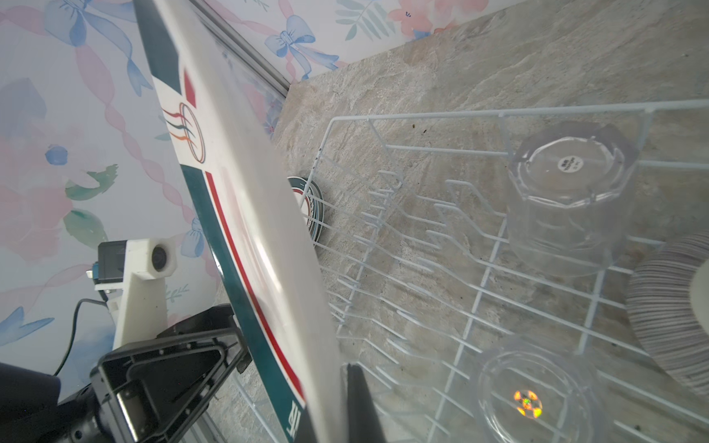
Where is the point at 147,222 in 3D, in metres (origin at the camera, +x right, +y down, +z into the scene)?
(-0.424, 0.002, 0.539)

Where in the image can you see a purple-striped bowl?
(667, 310)

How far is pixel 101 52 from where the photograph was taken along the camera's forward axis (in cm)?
46.4

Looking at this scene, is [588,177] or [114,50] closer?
[588,177]

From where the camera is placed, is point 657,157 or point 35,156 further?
point 35,156

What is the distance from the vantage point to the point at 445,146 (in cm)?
38.5

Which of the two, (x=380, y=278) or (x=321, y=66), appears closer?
(x=380, y=278)

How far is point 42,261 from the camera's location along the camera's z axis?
42.3cm

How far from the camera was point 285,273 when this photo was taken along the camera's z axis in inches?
2.59

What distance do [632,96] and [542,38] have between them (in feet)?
0.417

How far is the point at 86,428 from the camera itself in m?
0.178

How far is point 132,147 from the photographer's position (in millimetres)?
508

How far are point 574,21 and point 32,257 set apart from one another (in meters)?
0.827

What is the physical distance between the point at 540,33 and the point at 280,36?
1.563ft

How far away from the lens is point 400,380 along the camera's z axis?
318mm

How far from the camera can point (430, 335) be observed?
31.7cm

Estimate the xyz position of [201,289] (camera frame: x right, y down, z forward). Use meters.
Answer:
(-0.367, 0.153, 0.636)

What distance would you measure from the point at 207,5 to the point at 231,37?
0.065 metres
